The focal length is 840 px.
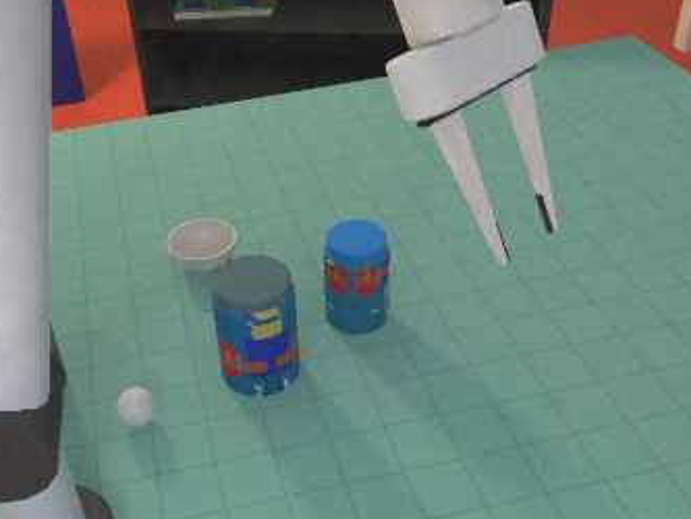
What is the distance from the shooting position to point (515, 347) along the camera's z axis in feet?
3.079

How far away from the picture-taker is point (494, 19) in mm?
563

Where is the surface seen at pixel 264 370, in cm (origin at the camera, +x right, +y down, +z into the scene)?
(-8.2, 11.3, 85.1)

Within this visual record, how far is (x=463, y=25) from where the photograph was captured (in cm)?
54.3

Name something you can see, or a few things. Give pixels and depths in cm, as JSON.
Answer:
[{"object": "bowl", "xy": [202, 243], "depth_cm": 108.7}, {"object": "jar", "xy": [256, 324], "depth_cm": 81.2}]

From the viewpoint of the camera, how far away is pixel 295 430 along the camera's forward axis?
84.4 centimetres

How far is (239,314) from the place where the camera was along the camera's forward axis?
2.659 feet

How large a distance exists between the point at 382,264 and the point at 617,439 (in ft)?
0.930

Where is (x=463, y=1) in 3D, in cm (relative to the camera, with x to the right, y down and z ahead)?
(7.3, -16.0, 53.9)

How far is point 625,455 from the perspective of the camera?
2.692 feet

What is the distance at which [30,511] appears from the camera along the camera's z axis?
635mm

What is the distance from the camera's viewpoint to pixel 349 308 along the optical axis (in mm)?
926
